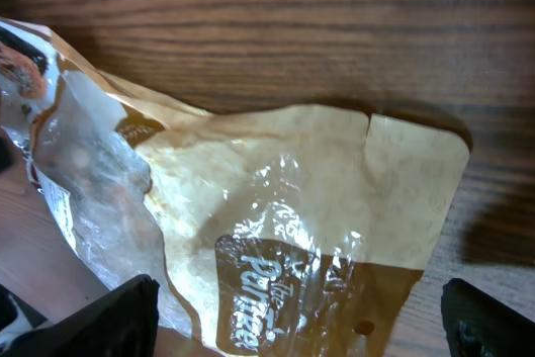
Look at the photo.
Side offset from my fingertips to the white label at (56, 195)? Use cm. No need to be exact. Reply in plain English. The side-to-side move that centers the gripper on the white label at (56, 195) is 13 cm left.
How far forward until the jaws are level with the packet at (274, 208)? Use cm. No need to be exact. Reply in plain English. Depth-wise, along the approach, the packet lies in front of the fingers by 3 cm.
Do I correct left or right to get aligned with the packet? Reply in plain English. Relative to the gripper, the packet is on the left.
